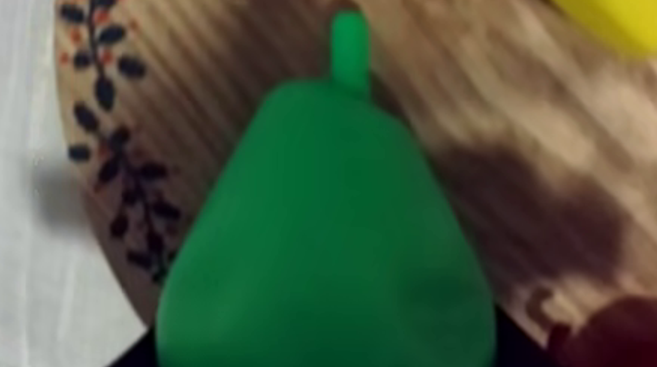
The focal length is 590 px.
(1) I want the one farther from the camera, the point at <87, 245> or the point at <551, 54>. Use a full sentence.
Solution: Between the point at <87, 245> and the point at <551, 54>, the greater distance from the camera belongs to the point at <87, 245>.
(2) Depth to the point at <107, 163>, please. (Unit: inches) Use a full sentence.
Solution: In this image, the depth of the point at <107, 163> is roughly 5.6 inches.
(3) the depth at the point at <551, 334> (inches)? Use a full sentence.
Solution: Looking through the camera, the point at <551, 334> is about 5.9 inches away.
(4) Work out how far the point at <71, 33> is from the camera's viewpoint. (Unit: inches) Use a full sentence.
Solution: The photo places the point at <71, 33> at a depth of 5.3 inches.
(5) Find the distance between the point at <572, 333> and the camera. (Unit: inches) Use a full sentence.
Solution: The photo places the point at <572, 333> at a depth of 5.8 inches.
